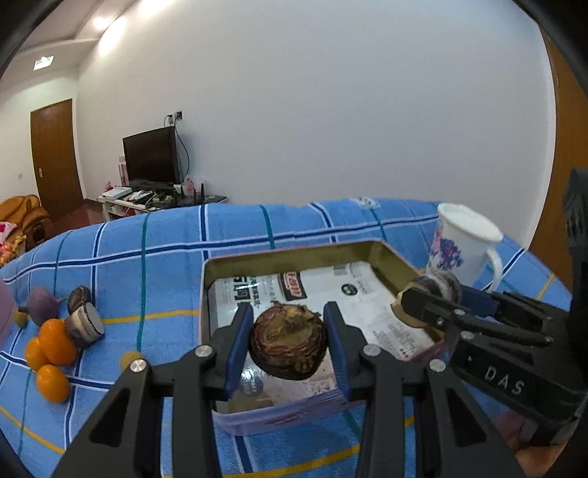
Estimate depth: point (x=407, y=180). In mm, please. ~1011 mm
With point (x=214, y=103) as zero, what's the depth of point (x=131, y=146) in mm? ~282 mm
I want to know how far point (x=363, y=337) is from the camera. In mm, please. ~88 mm
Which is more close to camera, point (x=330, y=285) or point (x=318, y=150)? point (x=330, y=285)
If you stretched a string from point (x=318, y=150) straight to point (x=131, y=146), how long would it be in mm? ~1648 mm
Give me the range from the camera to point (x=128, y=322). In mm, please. ~185 mm
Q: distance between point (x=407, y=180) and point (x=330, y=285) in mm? ~1040 mm
